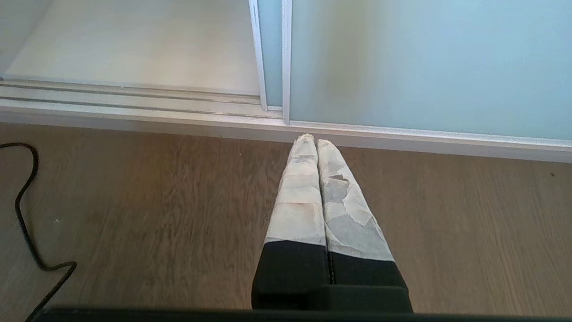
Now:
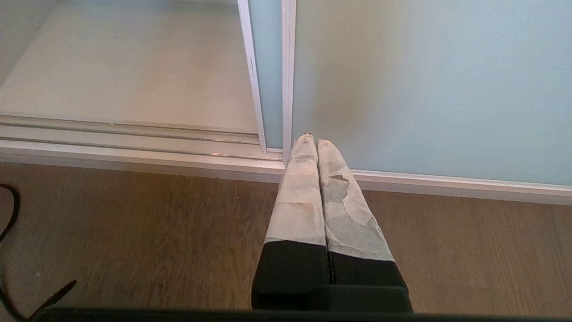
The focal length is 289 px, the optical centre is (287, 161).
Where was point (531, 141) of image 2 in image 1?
[508, 89]
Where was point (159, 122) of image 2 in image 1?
[167, 84]
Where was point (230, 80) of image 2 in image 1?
[233, 47]
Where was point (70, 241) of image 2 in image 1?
[85, 192]
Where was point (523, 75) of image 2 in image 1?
[494, 15]
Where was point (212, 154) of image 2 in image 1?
[216, 113]
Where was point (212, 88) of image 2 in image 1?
[215, 54]
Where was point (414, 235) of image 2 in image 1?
[404, 186]
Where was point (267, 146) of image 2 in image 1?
[268, 105]
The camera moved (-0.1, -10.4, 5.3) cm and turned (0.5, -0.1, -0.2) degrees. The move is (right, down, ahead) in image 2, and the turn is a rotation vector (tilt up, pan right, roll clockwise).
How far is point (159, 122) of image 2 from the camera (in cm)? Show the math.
Same point in image 1: (167, 84)
Lens distortion: small
Corrected for the turn = (167, 84) rotated by (-0.5, 0.1, 0.2) degrees = (168, 86)
Parallax in y = 86 − 122 = -36 px
Pixels from centre = 86 − 161 = -75 px
Depth = (focal length × move down − pixels from centre × move ahead) ÷ parallax = (289 × (-10.4) − (-75) × 5.3) ÷ (-36) = (-3005.6 − (-397.5)) ÷ (-36) = -2608.1 ÷ (-36) = 72.4 cm
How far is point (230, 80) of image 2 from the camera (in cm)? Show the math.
Same point in image 1: (233, 47)
Lens distortion: small
Corrected for the turn = (233, 47) rotated by (-0.5, 0.1, 0.2) degrees = (234, 50)
Parallax in y = 50 − 80 = -30 px
Pixels from centre = 50 − 161 = -111 px
Depth = (focal length × move down − pixels from centre × move ahead) ÷ parallax = (289 × (-10.4) − (-111) × 5.3) ÷ (-30) = (-3005.6 − (-588.3)) ÷ (-30) = -2417.3 ÷ (-30) = 80.6 cm
